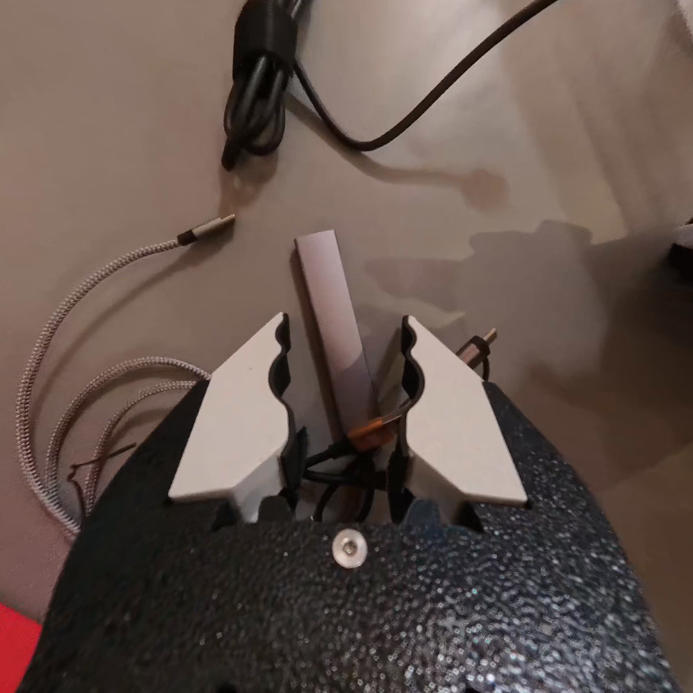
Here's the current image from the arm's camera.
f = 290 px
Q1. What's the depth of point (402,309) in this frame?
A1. 15.6 centimetres.

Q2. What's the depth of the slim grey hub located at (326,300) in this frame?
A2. 15.0 centimetres.

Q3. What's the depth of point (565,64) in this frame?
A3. 16.2 centimetres.

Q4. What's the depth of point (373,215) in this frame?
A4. 15.7 centimetres.

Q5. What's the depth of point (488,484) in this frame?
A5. 6.4 centimetres.

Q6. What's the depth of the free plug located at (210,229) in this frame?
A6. 14.7 centimetres.

